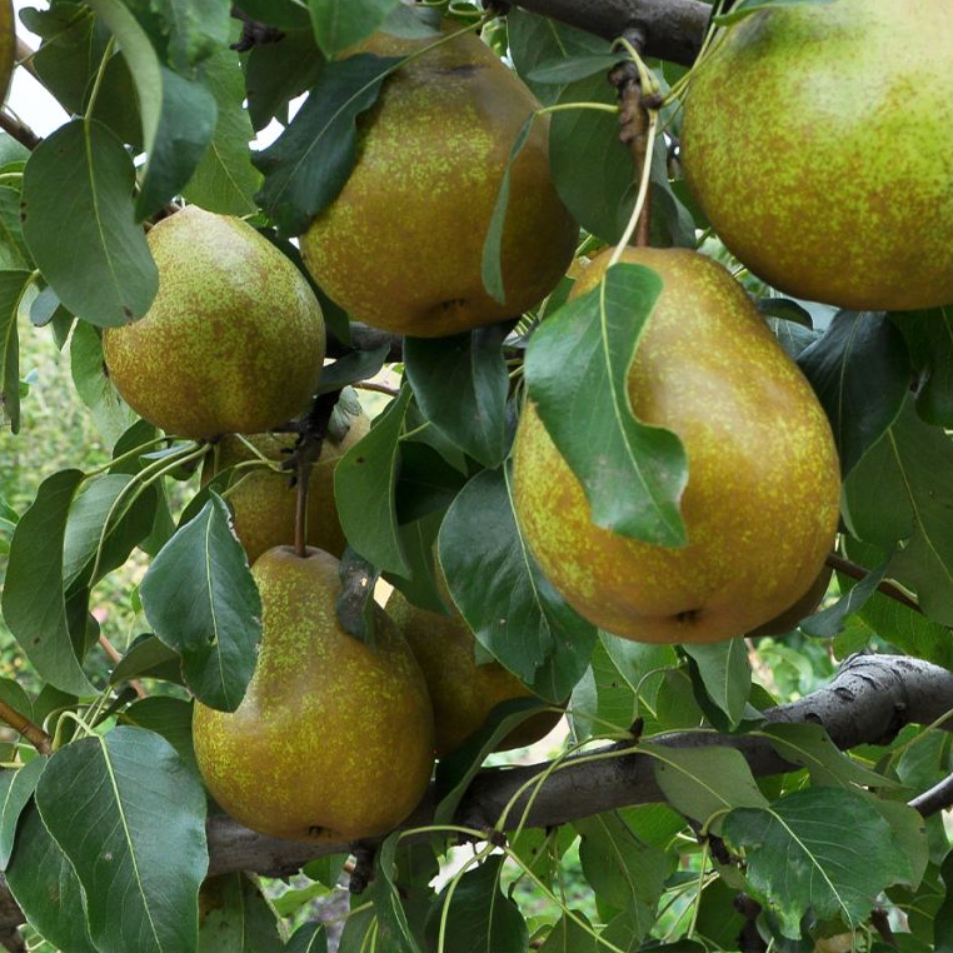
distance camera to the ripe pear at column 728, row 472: 61.6 cm
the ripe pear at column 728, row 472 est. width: 8.5 cm
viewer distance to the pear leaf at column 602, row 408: 59.4 cm
